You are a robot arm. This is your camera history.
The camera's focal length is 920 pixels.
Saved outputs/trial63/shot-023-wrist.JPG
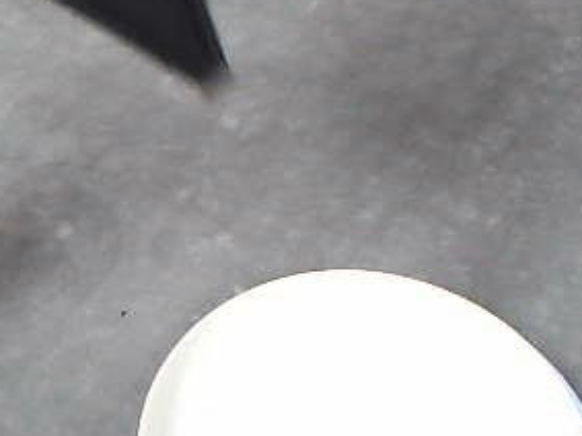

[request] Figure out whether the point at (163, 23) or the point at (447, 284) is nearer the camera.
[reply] the point at (163, 23)
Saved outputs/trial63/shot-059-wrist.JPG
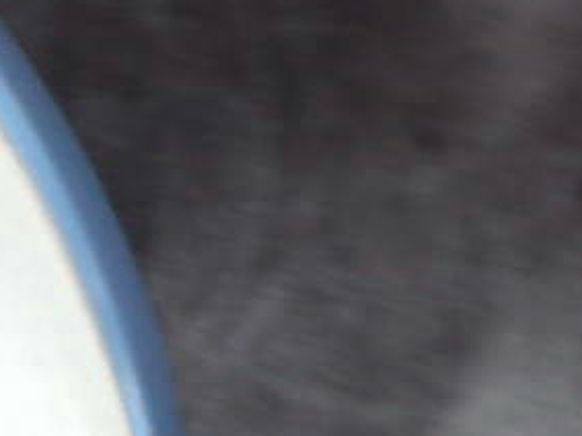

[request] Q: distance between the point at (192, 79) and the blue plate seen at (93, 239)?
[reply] about 6.7 centimeters
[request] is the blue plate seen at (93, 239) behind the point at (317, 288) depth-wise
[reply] no
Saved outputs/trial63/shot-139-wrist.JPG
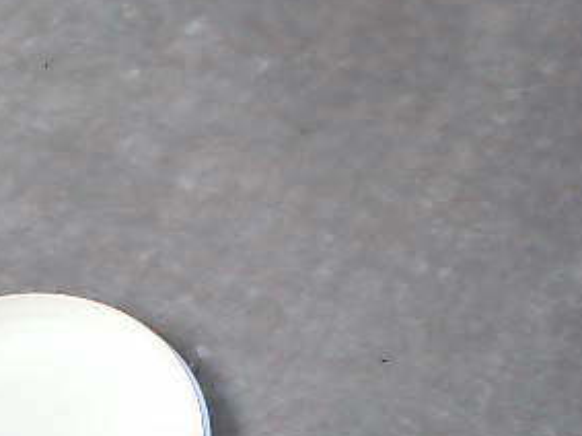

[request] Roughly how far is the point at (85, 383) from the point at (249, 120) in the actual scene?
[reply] about 24.8 centimeters
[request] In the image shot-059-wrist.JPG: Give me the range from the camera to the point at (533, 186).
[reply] about 14.4 centimeters
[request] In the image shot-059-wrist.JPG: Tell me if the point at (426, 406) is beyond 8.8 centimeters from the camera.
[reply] yes
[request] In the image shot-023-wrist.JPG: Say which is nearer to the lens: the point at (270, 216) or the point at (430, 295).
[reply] the point at (430, 295)
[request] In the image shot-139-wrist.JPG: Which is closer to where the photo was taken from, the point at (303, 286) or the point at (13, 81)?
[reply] the point at (303, 286)
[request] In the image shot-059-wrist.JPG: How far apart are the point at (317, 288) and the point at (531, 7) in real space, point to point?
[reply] about 5.4 centimeters
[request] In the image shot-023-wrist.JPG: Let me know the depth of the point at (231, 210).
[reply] about 57.0 centimeters
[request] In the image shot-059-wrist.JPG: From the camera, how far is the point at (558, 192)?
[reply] about 14.3 centimeters
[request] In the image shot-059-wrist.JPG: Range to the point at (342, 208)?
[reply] about 15.4 centimeters
